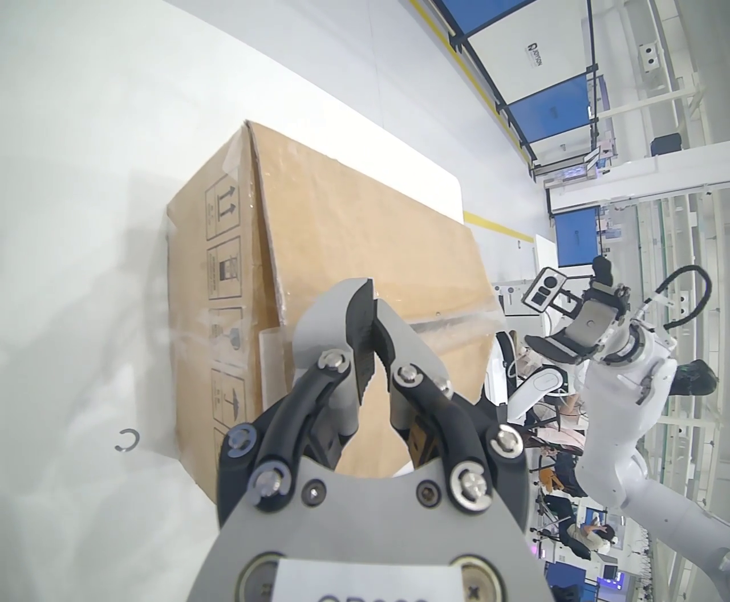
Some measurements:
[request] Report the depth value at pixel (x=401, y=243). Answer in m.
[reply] 0.222 meters.
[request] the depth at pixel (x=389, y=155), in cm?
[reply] 50.5 centimeters.
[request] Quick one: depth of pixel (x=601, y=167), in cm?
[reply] 468.7 centimeters.
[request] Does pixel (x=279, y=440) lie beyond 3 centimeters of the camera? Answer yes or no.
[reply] Yes.
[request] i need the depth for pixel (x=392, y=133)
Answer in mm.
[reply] 1664 millimeters.
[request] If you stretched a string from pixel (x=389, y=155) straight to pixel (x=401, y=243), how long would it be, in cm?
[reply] 36.1 centimeters.
